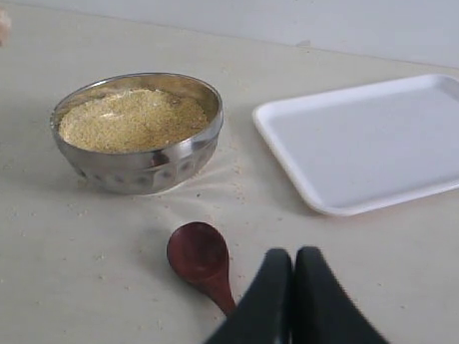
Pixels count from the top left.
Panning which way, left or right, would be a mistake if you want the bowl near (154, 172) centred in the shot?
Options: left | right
right
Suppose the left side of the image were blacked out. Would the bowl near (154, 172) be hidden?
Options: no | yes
yes
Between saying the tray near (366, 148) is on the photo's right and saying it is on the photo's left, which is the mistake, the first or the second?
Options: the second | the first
the second
